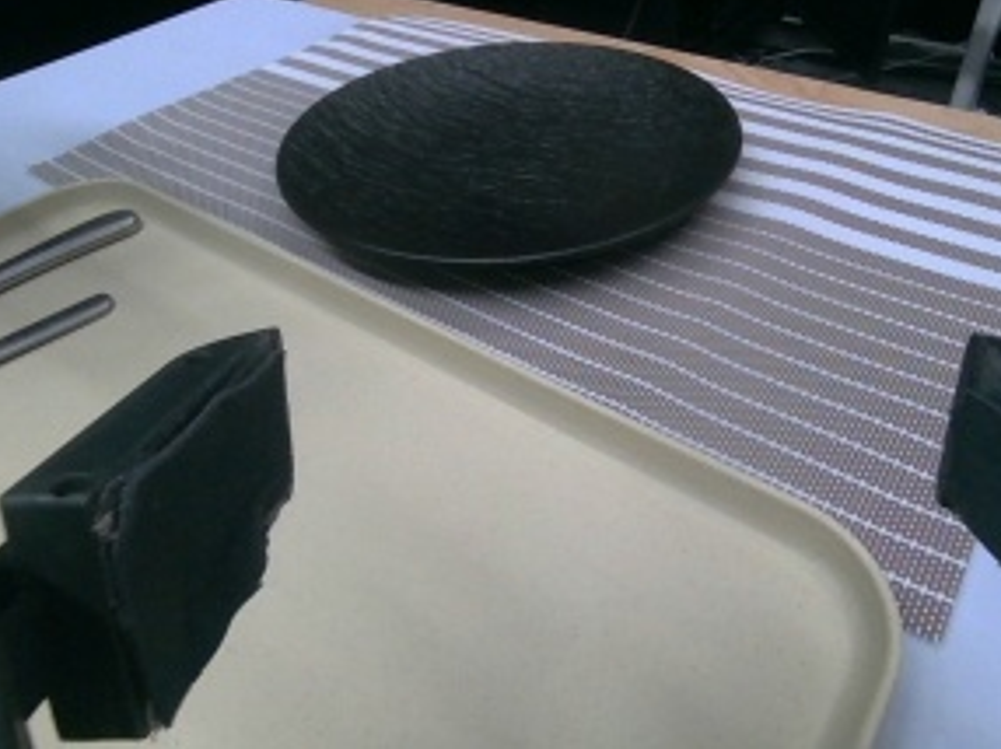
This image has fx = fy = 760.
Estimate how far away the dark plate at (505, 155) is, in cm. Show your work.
True size: about 20.1 cm
Edges: (277, 169), (738, 139)
Apparent size = sqrt((738 - 277)^2 + (169 - 139)^2) = 462 px
Depth = focal length * true size / apparent size = 760 * 20.1 / 462 = 33.1 cm
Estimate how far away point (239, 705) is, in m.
0.18
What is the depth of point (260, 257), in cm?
30.3
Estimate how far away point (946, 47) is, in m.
1.91
